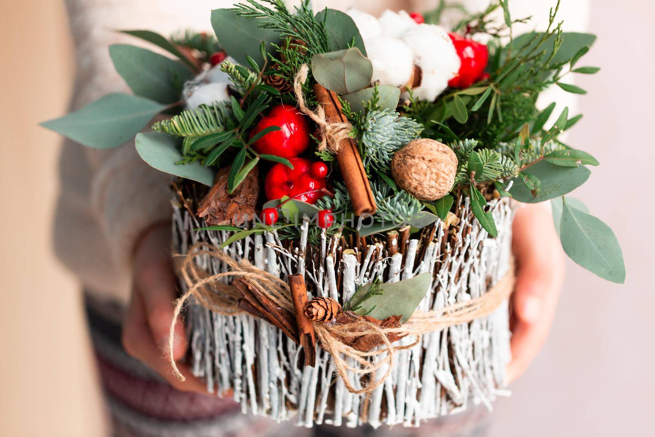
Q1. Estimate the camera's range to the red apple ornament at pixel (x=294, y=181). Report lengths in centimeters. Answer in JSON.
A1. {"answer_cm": 35.0}

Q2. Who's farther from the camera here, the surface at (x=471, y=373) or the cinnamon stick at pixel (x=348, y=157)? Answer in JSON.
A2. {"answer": "surface at (x=471, y=373)"}

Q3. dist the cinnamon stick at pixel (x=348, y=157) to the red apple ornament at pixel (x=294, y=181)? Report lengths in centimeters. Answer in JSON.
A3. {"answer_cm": 3.4}

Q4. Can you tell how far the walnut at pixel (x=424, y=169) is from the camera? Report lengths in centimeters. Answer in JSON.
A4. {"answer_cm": 33.0}

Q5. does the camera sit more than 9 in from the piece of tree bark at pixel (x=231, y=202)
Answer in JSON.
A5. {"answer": true}

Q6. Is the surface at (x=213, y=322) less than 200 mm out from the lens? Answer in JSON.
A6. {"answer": false}

